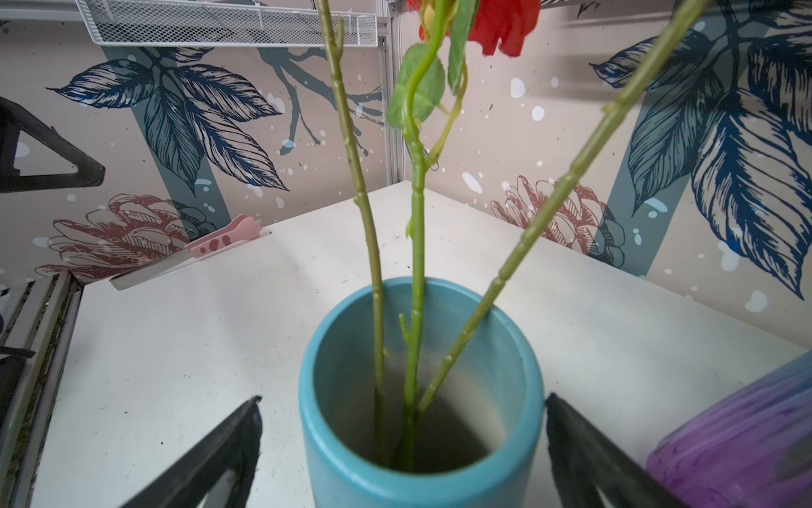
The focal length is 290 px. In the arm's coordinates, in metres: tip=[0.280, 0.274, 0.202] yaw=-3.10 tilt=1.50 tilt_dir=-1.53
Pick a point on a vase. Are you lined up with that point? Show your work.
Vase: at (342, 462)
Going straight down, the gripper lands: below the picture
Gap right in the picture: about -0.013 m
Gap up in the picture: about -0.023 m, ignoring height (the point only appears above the landing spot because of the viewpoint)
Picture right, in the arm's axes = (cos(yaw), sin(yaw)) = (cos(-3.10), sin(-3.10)) = (-0.999, -0.042)
Picture up, in the arm's axes = (-sin(yaw), cos(yaw)) = (0.042, -0.999)
Move = gap right * picture right + gap up * picture up = -0.013 * (-0.999, -0.042) + (-0.023) * (0.042, -0.999) = (0.012, 0.024) m
New position = tip + move = (0.280, 0.274) + (0.012, 0.024) = (0.292, 0.298) m
Length of the move = sqrt(0.012^2 + 0.024^2) = 0.027 m
Lined up (within 0.02 m)? 0.027 >= 0.02, so no
